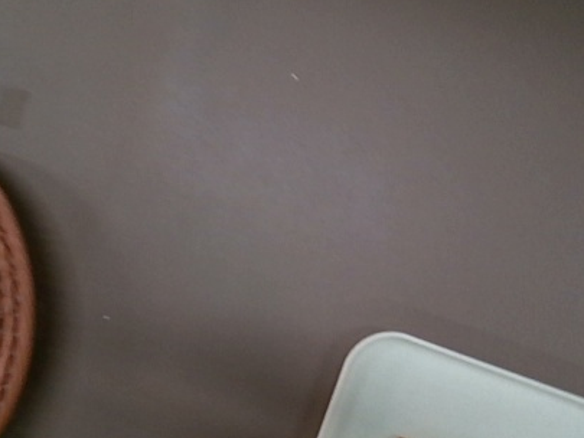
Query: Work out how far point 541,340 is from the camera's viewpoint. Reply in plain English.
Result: The camera is separated from point 541,340 by 39.4 centimeters.
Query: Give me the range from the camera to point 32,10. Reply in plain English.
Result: In this image, the depth of point 32,10 is roughly 41.5 centimeters.
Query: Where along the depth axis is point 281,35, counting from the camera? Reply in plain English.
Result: The distance from the camera to point 281,35 is 41.1 centimeters.
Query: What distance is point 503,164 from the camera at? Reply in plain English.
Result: The depth of point 503,164 is 40.3 centimeters.
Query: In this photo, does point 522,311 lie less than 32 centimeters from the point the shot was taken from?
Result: No
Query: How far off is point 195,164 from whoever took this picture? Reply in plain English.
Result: Relative to the camera, point 195,164 sits at a depth of 40.5 centimeters.
